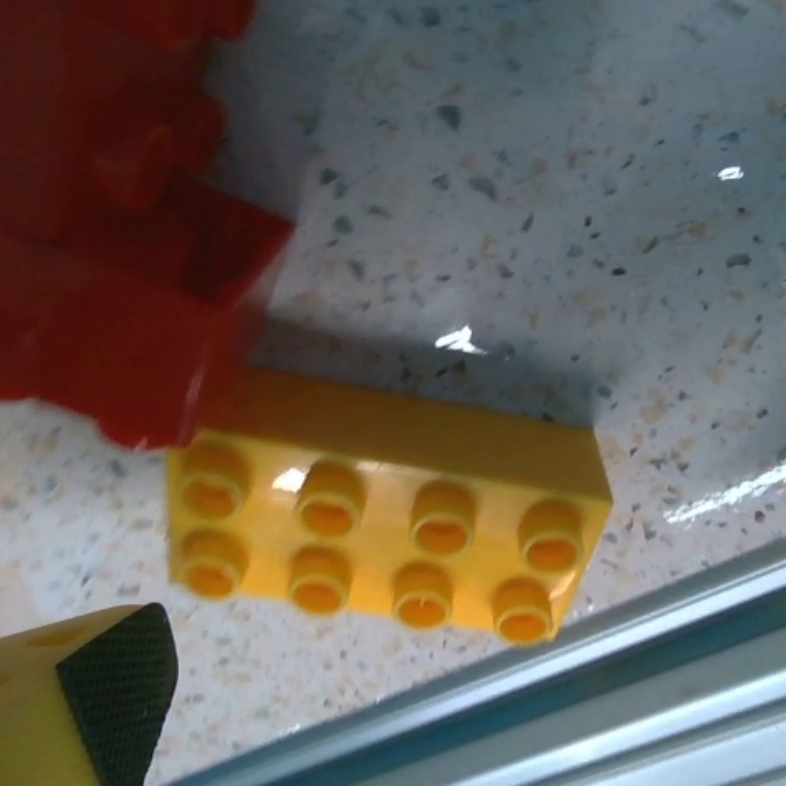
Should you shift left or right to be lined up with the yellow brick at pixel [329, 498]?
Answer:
Left.
